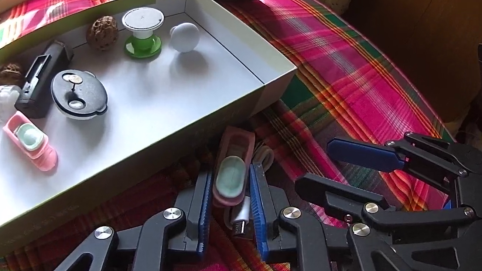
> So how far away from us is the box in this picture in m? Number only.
0.157
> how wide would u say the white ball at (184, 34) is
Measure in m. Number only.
0.024
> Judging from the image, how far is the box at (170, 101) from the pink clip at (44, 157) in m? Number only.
0.095
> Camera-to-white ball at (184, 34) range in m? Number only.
0.175
